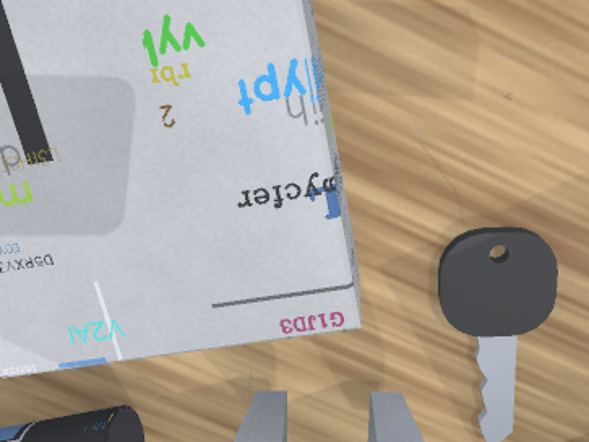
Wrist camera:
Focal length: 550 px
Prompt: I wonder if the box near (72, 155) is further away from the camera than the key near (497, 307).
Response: No.

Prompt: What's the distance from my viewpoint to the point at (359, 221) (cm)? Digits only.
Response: 11.5

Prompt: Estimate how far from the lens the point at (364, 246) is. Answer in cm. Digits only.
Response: 11.7

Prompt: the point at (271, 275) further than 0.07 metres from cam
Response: Yes.

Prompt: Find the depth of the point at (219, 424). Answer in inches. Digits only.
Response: 5.4

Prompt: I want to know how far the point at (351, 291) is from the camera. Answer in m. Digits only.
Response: 0.094

